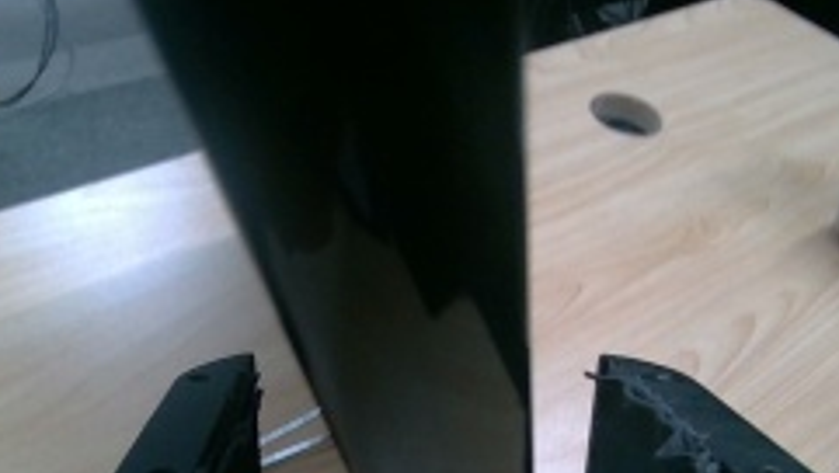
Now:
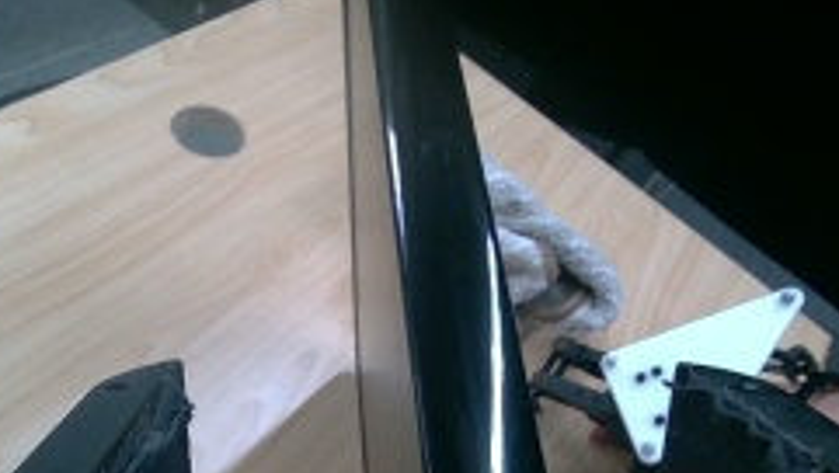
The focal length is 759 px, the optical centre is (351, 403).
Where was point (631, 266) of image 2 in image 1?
out of view
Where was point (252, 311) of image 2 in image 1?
[683, 270]
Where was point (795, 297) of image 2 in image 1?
out of view
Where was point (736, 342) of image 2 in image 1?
out of view
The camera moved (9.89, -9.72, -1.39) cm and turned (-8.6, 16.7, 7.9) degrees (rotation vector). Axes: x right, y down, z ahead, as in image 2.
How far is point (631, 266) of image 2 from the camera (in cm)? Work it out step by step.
In image 1: out of view, so can't triangulate
Depth by eye ≈ 55.2 cm
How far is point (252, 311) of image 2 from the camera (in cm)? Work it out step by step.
In image 1: (683, 270)
Lens distortion: small
With the camera's turn undone = (683, 270) rotated by (8.6, -16.7, -7.9) degrees = (424, 134)
Shift in y = 134 - 311 = -177 px
Pixels from centre = 134 - 403 = -269 px
Depth = (focal length · move down - pixels from centre · move ahead) / shift = (759 · (-9.72) - (-269) · (-1.39)) / (-177) = (-7377.48 - 373.91) / (-177) = -7751.39 / (-177) = 43.8 cm
